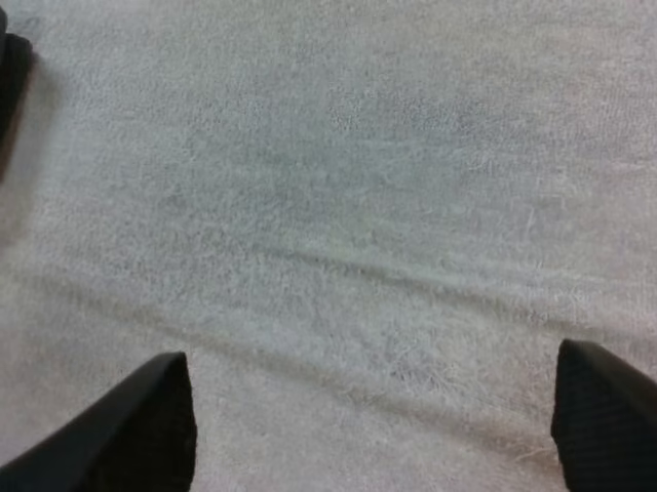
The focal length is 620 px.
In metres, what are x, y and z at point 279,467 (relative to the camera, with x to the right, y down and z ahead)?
(-0.032, 0.123, 0.362)

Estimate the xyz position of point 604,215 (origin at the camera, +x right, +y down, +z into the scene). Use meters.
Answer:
(0.143, -0.021, 0.337)

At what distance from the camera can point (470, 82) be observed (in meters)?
0.386

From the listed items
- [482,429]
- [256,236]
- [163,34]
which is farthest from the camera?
[163,34]

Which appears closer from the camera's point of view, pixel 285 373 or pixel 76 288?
pixel 285 373

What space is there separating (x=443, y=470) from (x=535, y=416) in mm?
55

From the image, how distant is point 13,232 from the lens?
484 mm

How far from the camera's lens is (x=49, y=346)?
1.451 ft

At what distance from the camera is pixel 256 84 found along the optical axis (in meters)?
0.444

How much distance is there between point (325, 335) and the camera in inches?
14.72

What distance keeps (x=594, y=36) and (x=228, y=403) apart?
12.13 inches

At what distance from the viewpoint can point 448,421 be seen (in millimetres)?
336

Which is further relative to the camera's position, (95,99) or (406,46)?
(95,99)

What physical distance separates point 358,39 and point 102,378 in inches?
11.25

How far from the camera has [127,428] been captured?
3.32 inches

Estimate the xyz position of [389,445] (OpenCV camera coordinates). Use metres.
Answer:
(0.029, 0.104, 0.344)

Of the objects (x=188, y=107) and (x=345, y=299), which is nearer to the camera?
(x=345, y=299)

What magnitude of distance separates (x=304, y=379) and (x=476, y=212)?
0.141 m

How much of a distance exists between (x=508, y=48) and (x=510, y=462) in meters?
0.241

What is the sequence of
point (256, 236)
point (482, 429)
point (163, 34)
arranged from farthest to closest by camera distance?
point (163, 34)
point (256, 236)
point (482, 429)

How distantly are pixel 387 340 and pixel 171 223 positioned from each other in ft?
0.581

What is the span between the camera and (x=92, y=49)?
0.512 metres

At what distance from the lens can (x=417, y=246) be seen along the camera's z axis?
14.52 inches
